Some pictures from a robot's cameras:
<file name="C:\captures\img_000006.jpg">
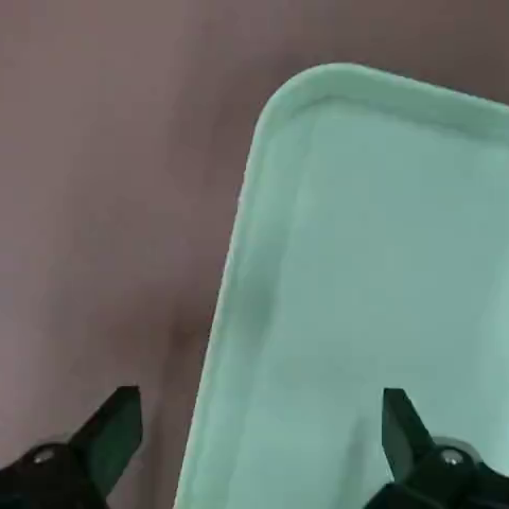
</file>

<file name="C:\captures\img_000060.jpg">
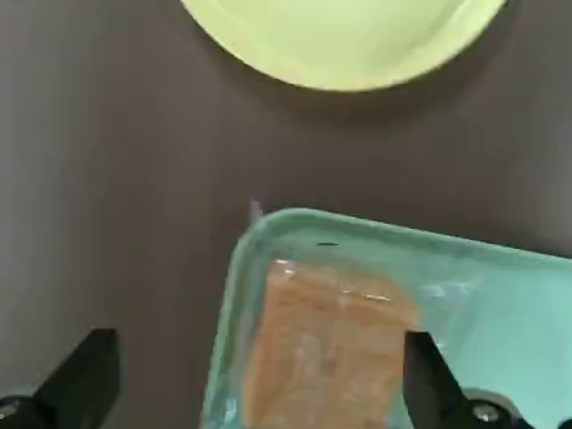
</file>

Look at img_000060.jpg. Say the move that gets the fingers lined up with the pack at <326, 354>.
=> right by 0.02 m and down by 0.04 m
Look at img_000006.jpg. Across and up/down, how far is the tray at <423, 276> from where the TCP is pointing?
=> right by 0.07 m and up by 0.04 m
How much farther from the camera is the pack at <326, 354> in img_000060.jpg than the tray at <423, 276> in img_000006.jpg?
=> 0.04 m
